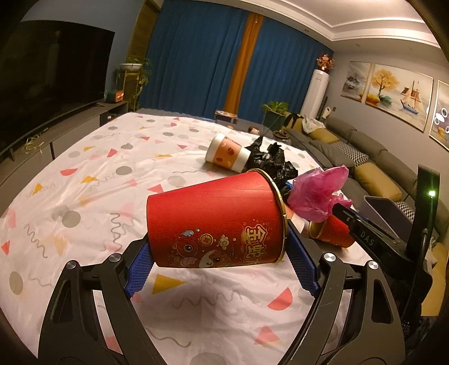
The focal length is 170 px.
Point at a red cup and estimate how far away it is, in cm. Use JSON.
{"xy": [216, 222], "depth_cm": 9.2}
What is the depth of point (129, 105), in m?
1.89
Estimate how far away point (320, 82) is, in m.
2.49
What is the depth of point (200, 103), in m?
2.97
